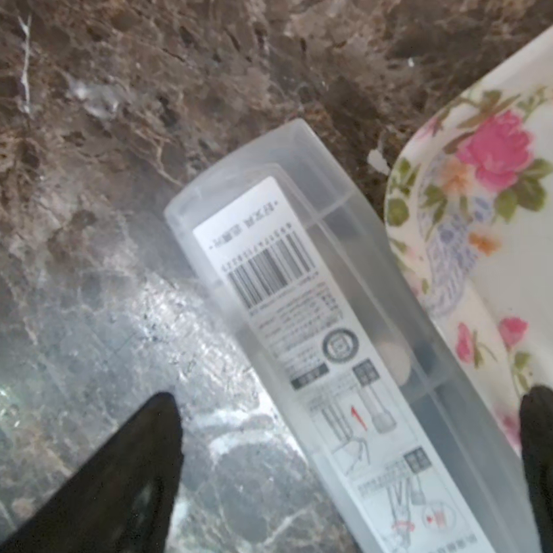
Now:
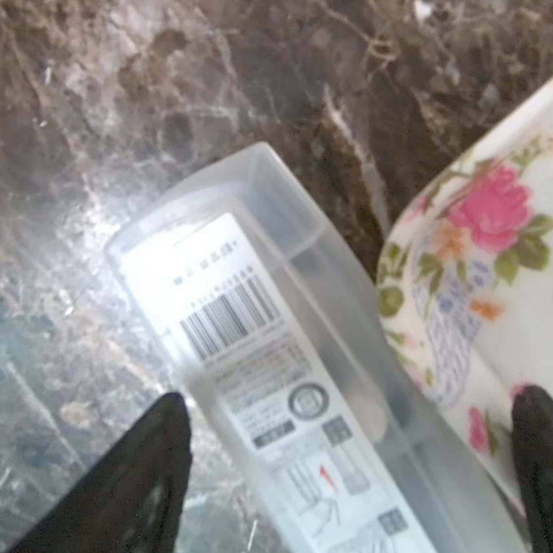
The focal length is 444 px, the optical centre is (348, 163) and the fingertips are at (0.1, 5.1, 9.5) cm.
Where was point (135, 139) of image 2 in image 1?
[61, 292]
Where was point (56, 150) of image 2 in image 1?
[4, 299]
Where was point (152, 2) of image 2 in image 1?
[69, 190]
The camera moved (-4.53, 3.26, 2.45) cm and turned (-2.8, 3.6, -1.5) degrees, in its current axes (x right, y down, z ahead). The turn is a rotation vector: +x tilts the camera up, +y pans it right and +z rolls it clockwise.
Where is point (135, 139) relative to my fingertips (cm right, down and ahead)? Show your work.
Match in image 1: (61, 292)
Lens distortion: small, but non-square pixels can throw off triangulation
Depth by eye: about 10.5 cm
Right of the camera = (x - centre x) * depth / focal length = (135 - 348) * 10.5 / 444 = -5.0 cm
Down from the camera = (y - centre y) * depth / focal length = (139 - 163) * 10.5 / 444 = -0.6 cm
From the fingertips = (right, down, depth) - fingertips = (-5.0, -0.6, 10.5) - (0.1, 5.1, 9.5) = (-5.1, -5.7, 1.0) cm
Would the fingertips close on that exact spot? no
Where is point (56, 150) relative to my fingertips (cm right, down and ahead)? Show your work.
Match in image 1: (4, 299)
Lens distortion: small, but non-square pixels can throw off triangulation
Depth by eye: about 10.7 cm
Right of the camera = (x - centre x) * depth / focal length = (56 - 348) * 10.7 / 444 = -7.0 cm
Down from the camera = (y - centre y) * depth / focal length = (150 - 163) * 10.7 / 444 = -0.3 cm
From the fingertips = (right, down, depth) - fingertips = (-7.0, -0.3, 10.7) - (0.1, 5.1, 9.5) = (-7.1, -5.4, 1.2) cm
Would the fingertips close on that exact spot? no
